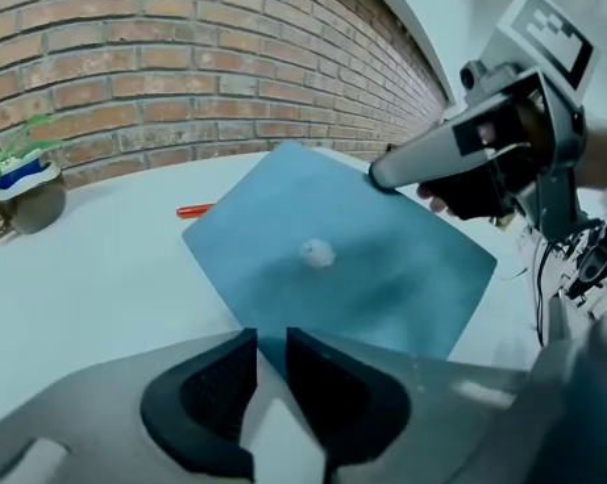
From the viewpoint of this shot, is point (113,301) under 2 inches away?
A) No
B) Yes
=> A
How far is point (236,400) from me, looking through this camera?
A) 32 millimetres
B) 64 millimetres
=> B
